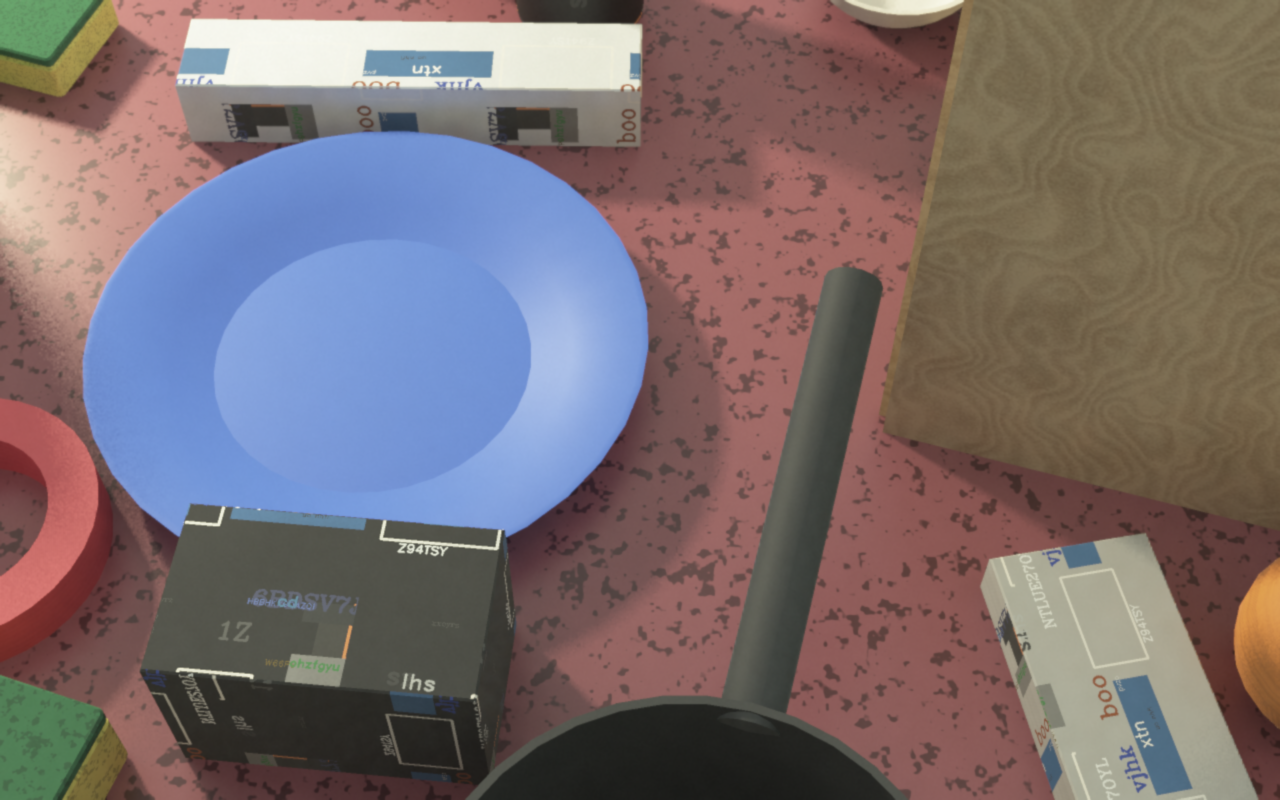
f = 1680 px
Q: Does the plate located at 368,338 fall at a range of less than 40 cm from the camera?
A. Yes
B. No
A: B
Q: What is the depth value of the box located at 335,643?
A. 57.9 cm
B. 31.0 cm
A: A
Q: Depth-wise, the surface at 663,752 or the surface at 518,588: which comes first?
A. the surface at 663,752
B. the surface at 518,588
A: A
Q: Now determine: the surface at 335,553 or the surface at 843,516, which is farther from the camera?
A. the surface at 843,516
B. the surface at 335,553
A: A
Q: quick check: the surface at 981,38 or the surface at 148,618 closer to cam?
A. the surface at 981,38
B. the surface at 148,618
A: A
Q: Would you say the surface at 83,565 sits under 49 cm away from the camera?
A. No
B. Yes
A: A
